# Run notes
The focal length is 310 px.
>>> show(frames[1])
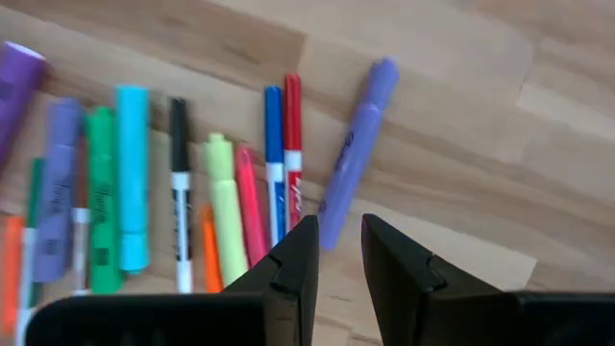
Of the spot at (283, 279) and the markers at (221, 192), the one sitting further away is the markers at (221, 192).
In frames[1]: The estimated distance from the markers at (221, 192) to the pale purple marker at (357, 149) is 9.0 centimeters.
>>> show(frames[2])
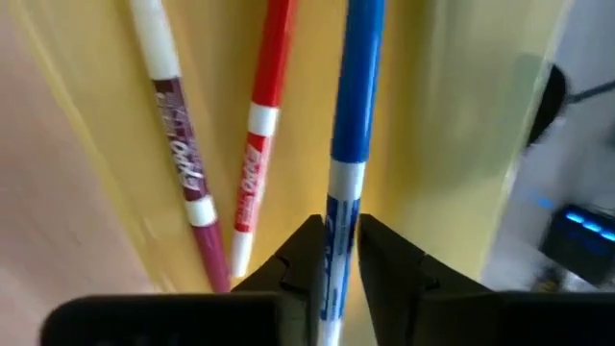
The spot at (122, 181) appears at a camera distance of 12.0 centimeters.
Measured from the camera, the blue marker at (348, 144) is 8.2 centimeters away.
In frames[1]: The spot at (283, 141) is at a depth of 19.9 centimeters.
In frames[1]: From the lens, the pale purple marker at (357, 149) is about 19.3 centimeters away.
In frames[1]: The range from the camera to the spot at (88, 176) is 20.5 centimeters.
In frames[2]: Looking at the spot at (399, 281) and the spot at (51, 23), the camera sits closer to the spot at (399, 281).
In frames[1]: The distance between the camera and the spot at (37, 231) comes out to 20.3 centimeters.
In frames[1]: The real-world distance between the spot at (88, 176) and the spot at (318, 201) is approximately 15.4 centimeters.
